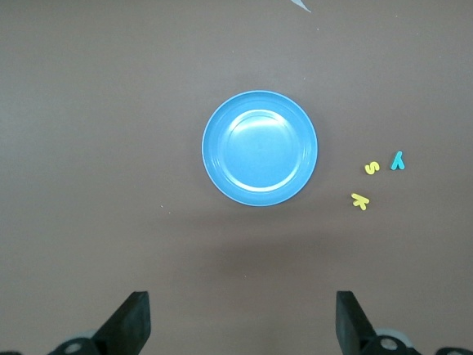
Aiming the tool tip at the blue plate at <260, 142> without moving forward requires 3 millimetres to the right and 90 millimetres up.
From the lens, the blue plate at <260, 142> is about 558 millimetres away.
